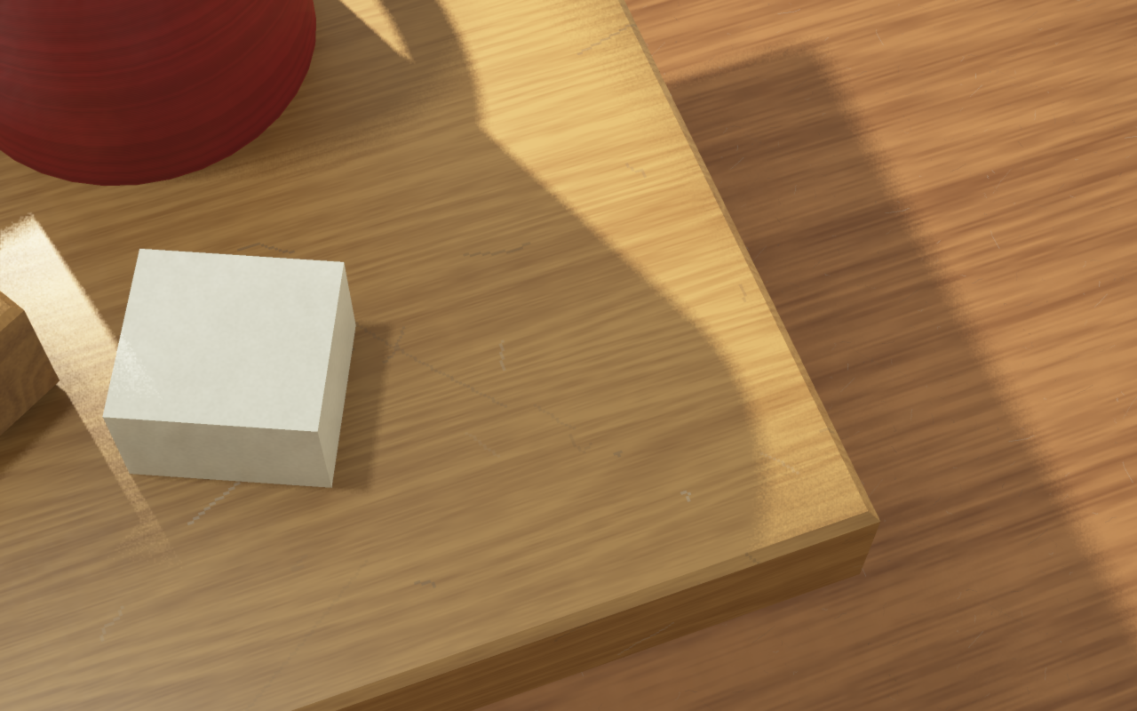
Q: Is pixel (965, 59) further away from the camera than the block located at (232, 368)?
A: yep
Q: Could you estimate how far pixel (111, 342) is from the camera?
A: 35.1 cm
Q: Find the distance between pixel (309, 58) and the camera.
A: 38.3 cm
Q: From the camera, how far is pixel (113, 135)?
A: 35.4 cm
